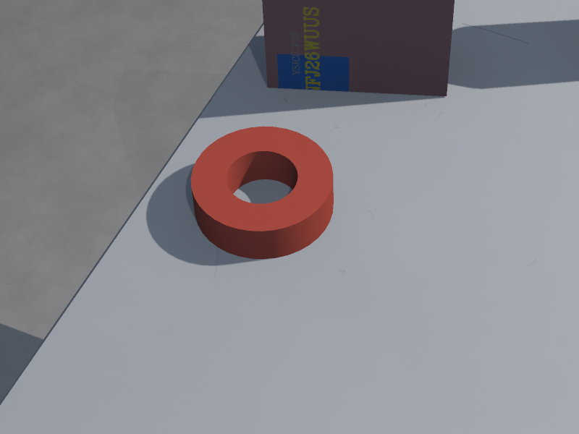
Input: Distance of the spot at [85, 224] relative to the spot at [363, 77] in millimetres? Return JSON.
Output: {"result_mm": 1198}
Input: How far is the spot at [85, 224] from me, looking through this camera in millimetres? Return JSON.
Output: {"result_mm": 1779}
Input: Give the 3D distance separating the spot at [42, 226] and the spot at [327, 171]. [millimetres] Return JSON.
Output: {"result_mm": 1257}
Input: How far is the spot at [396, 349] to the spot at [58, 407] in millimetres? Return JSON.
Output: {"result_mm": 140}
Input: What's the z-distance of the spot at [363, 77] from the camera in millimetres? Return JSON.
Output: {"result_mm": 626}
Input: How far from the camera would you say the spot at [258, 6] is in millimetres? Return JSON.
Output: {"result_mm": 2072}
